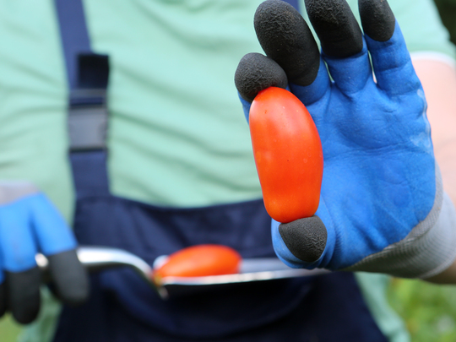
Q: Can you tell how far the red tomato at (286, 154) is from the camera? (Unit: centimeters) Round it. Don't use digits.
A: forty-two centimetres
Q: Say the depth of the point at (402, 252). (Unit: centimeters) Round it. Don't use digits.
A: forty-eight centimetres
Q: What's the distance from my viewpoint to the point at (17, 268)? (Unit: centimeters) Round it. Don't use digits.
A: fifty-nine centimetres
Q: How far is the point at (29, 223) from me, looking through this camera? (Unit: centimeters) Round it. Don't use digits.
A: sixty-one centimetres
Q: Estimate how far the point at (17, 268) lies from the red tomato at (286, 154) in the physical scene. (Unit: centimeters) Round it. Don't use digits.
A: thirty-one centimetres
Q: distance camera the point at (20, 259)
(Unit: centimeters) Round it. Don't use digits.
A: fifty-nine centimetres
